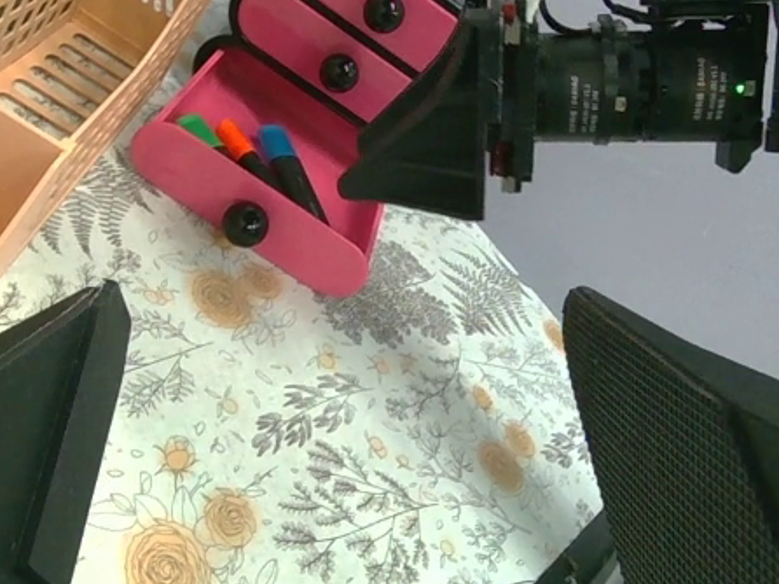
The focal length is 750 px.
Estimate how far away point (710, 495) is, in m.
0.09
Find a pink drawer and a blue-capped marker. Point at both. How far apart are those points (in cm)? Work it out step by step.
Pink drawer: pixel (283, 27), depth ≈ 57.7 cm
Blue-capped marker: pixel (278, 147), depth ≈ 58.3 cm
Gap in the image plane ≈ 9.2 cm
Depth gap = 58.3 − 57.7 = 0.6 cm
Distance = √(gap in the image plane² + depth gap²) = √(9.2² + 0.6²) = 9.2 cm
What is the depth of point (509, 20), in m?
0.35
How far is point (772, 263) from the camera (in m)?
0.69
